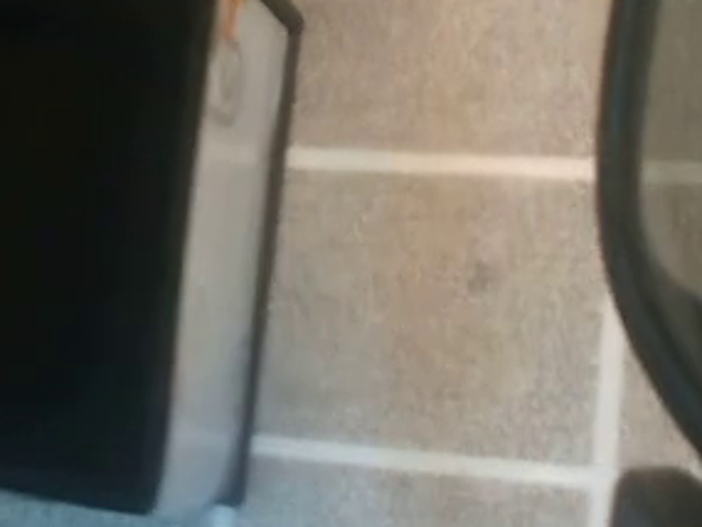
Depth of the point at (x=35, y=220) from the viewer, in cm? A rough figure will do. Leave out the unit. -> 18
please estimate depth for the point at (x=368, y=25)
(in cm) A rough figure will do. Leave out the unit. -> 22
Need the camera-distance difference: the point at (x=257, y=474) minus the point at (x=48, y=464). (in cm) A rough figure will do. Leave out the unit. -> 3
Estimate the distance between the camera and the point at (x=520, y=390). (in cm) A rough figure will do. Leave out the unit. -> 21
